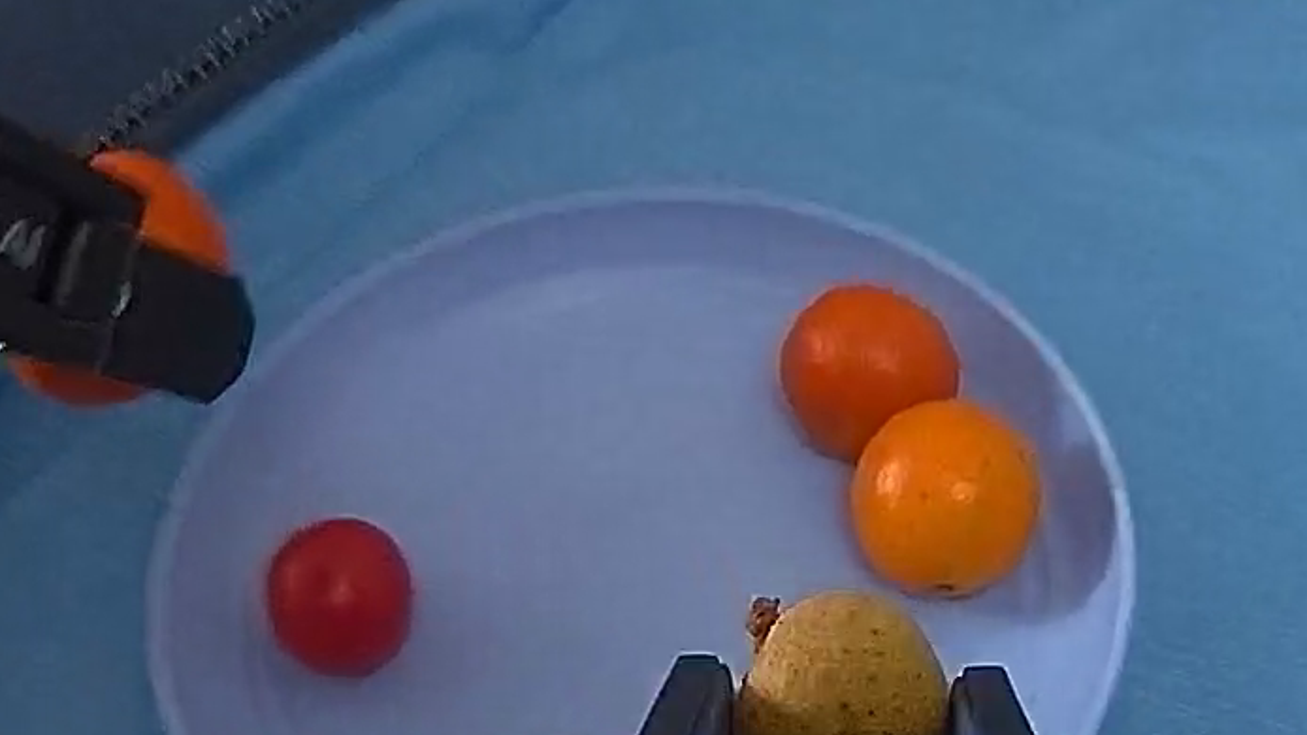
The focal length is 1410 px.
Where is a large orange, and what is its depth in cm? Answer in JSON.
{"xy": [948, 475], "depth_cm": 26.9}
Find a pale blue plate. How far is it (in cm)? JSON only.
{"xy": [550, 400], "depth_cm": 31.3}
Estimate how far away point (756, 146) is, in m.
0.384
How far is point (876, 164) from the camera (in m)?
0.378
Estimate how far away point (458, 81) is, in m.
0.403
